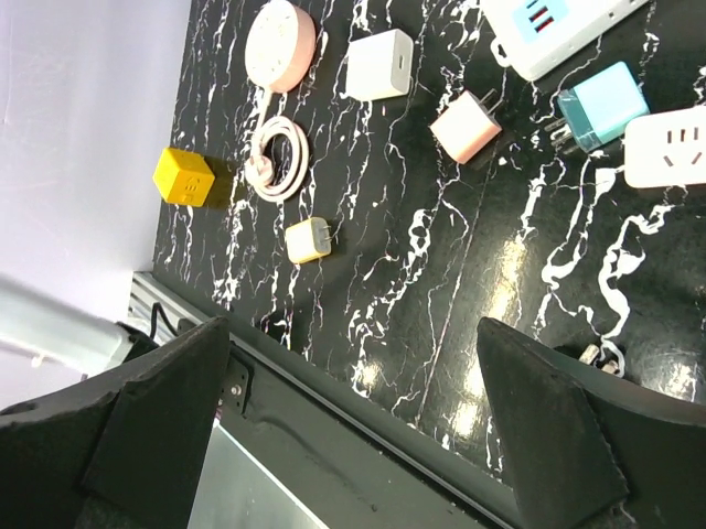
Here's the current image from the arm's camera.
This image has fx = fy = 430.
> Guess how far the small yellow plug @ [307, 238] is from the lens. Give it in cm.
47.3 cm
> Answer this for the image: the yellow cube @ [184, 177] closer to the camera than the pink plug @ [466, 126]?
nope
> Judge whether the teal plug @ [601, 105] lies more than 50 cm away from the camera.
nope
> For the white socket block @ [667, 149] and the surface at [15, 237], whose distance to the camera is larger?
the surface at [15, 237]
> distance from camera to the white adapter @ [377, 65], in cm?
40.5 cm
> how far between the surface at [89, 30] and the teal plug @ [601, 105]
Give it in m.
0.738 m
